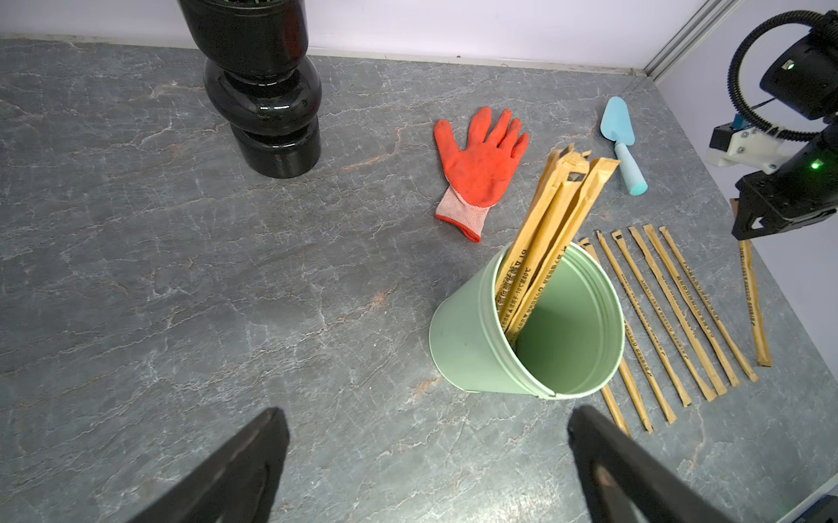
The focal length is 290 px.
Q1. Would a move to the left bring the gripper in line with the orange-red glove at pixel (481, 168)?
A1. No.

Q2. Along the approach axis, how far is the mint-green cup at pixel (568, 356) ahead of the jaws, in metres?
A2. The forward distance from the fingertips along the gripper's pointing direction to the mint-green cup at pixel (568, 356) is 0.12 metres.

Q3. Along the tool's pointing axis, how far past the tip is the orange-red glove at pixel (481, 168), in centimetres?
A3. In the pointing direction, the distance still to close between the jaws and the orange-red glove at pixel (481, 168) is 37 centimetres.

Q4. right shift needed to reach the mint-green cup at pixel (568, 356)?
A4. Yes.

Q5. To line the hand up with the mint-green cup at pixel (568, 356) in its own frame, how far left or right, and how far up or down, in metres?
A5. In the tool frame, pointing the fingers straight at the mint-green cup at pixel (568, 356) calls for a shift of 0.12 metres right and 0.09 metres down.

